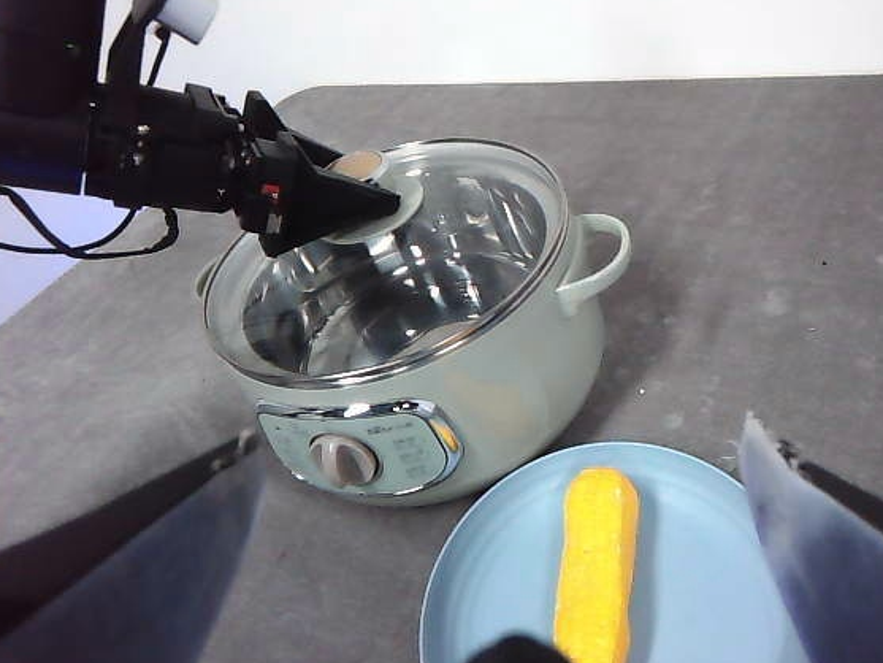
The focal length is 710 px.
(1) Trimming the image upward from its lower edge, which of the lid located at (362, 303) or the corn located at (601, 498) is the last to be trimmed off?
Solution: the lid
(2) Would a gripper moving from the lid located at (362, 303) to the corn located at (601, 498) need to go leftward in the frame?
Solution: no
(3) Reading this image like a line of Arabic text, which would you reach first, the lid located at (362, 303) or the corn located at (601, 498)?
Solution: the corn
